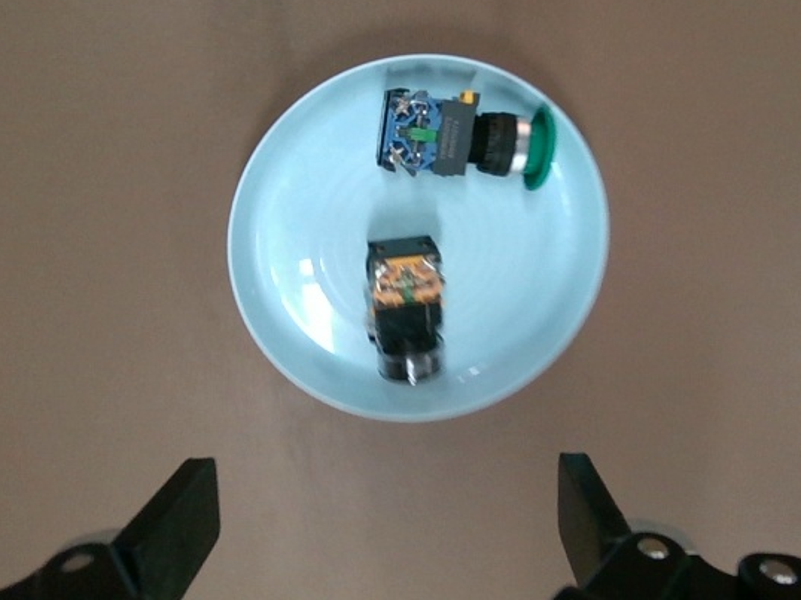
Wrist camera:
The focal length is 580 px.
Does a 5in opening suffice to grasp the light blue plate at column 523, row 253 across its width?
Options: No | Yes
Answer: No
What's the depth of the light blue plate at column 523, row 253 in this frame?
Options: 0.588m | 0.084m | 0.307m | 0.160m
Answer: 0.307m
